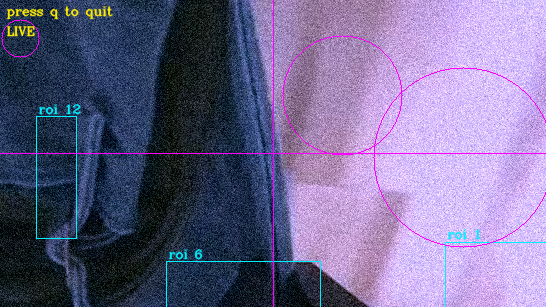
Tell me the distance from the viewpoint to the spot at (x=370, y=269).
About 22.0 cm.

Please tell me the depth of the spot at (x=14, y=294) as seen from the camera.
About 18.1 cm.

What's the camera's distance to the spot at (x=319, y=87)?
About 17.9 cm.

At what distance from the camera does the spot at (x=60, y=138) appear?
About 16.7 cm.

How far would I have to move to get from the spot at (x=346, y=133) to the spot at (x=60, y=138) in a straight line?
About 9.4 cm.

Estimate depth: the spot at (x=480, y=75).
About 18.5 cm.

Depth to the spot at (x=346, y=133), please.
About 18.9 cm.

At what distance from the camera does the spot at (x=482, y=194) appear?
About 20.8 cm.

